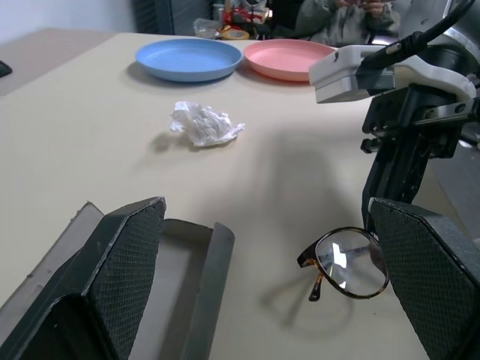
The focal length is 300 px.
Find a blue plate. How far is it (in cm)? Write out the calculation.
Pixel: (163, 59)
Opposite edges: (136, 60), (241, 60)
Size in pixels = 241 − 136 = 105 px
Actual size ≈ 18.4 cm
Distance from the camera = focal length × actual size ÷ size in pixels = 300 × 18.4 ÷ 105 = 52.6 cm
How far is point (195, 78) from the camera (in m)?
0.483
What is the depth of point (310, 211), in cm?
27.4
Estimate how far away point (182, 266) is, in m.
0.223
